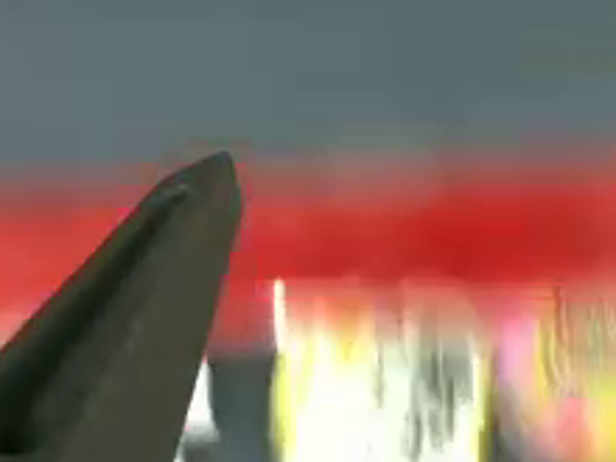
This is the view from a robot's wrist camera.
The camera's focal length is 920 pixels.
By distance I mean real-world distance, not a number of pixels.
Input: Measure pixel column 281, row 373 to pixel column 71, row 54, straight line. No need to be exact.
Output: 0.41 metres
Input: In this picture, how far from the camera is pixel column 611, row 219? No need to be exact.
Output: 0.21 metres
Input: Please report the distance between the lens and pixel column 71, row 54. No need to be exact.
Output: 0.27 metres
Input: How far off is pixel column 592, row 65 from whoever took this picture? No need to be exact.
Output: 0.23 metres
Input: Checking: how far is pixel column 611, row 219 from pixel column 331, row 91? No need to be exact.
Output: 0.08 metres
